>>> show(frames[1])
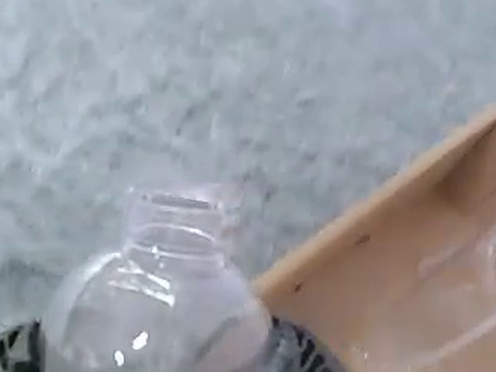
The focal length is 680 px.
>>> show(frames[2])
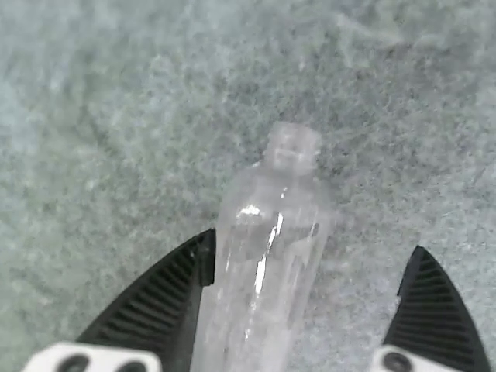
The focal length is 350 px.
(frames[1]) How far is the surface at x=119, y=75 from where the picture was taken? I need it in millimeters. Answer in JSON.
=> {"answer_mm": 283}
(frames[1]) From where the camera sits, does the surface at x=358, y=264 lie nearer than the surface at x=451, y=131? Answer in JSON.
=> {"answer": true}
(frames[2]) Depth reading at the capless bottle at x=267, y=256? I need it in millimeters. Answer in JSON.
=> {"answer_mm": 151}
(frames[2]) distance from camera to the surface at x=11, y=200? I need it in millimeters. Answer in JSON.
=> {"answer_mm": 144}
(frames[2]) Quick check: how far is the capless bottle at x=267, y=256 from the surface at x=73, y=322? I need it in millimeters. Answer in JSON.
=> {"answer_mm": 97}
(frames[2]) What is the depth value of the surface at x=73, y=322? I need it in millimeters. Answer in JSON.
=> {"answer_mm": 164}
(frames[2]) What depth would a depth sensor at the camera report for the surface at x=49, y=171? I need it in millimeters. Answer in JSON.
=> {"answer_mm": 141}
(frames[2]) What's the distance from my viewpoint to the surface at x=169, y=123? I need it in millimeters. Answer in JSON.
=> {"answer_mm": 140}
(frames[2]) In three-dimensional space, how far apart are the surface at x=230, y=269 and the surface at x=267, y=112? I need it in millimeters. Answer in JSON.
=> {"answer_mm": 69}
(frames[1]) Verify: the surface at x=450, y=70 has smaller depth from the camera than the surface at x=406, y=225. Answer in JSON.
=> {"answer": false}
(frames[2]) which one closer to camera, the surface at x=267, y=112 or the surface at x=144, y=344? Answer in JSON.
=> {"answer": "surface at x=144, y=344"}
